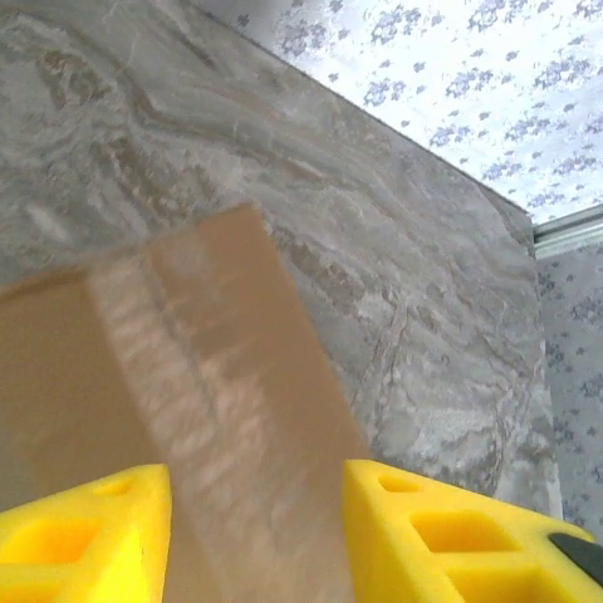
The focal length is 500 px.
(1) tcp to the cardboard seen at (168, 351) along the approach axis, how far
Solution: about 8.8 cm
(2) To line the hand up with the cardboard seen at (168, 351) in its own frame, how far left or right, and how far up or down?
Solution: 3.1 cm to the left, 2.3 cm down
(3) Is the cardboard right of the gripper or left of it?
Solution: left
